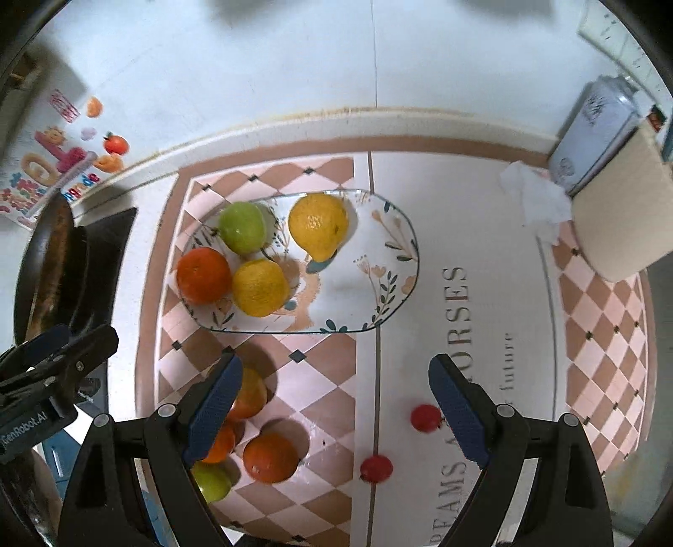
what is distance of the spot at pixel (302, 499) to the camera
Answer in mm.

around 216 millimeters

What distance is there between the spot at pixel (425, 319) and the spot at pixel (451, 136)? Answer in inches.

around 10.9 inches

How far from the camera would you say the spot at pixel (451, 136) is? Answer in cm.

around 31.7 centimeters

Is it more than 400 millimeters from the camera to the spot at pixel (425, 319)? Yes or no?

no

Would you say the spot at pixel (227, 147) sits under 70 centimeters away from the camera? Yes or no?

yes

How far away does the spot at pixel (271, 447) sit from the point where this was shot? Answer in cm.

around 20.0 centimeters

